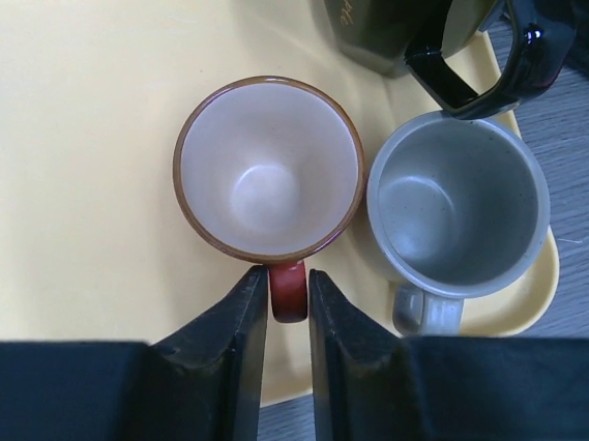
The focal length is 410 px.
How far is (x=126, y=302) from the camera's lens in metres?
0.18

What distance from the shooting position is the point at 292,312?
0.443 ft

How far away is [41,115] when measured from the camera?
18.6cm

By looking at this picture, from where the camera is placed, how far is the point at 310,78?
0.20m

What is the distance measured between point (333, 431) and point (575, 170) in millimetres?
208

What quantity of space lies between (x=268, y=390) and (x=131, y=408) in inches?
5.97

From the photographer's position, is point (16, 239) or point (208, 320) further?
point (16, 239)

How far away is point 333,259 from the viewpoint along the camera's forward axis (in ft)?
0.61

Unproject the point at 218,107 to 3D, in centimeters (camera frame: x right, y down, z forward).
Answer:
(-2.5, -3.8, 13.7)

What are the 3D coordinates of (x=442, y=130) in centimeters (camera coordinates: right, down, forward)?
(5.4, -3.3, 15.0)

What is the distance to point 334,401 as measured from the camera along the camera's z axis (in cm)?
5.0

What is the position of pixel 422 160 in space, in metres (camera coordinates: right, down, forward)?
(0.054, -0.025, 0.173)

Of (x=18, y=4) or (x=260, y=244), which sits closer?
(x=260, y=244)

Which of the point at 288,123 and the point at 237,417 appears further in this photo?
the point at 288,123

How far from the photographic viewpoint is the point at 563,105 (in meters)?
0.21

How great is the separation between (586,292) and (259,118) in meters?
0.18

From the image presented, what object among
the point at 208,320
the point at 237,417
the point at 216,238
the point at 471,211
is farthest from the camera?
the point at 471,211

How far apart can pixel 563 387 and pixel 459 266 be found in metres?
0.14

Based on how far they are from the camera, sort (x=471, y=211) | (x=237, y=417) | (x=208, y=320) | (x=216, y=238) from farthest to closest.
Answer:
(x=471, y=211) → (x=216, y=238) → (x=208, y=320) → (x=237, y=417)

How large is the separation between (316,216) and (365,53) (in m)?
0.09

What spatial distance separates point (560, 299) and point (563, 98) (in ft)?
0.34

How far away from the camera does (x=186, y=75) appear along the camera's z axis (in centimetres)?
19.5

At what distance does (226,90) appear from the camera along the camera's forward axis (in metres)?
0.14
